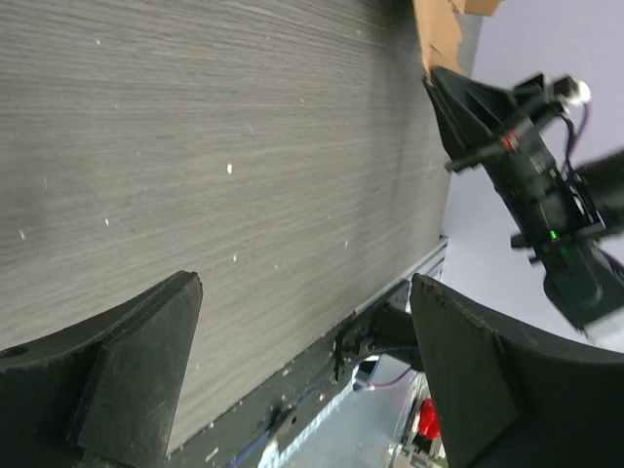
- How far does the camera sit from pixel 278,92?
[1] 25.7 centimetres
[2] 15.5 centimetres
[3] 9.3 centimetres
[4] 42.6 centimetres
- 1
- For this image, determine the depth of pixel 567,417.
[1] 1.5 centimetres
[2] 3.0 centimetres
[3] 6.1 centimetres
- 3
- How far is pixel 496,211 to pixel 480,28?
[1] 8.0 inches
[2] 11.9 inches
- 2
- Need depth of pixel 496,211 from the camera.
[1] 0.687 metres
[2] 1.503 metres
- 1
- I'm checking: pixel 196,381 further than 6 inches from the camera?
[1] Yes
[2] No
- 1
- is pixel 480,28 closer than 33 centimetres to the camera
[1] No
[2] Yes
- 1
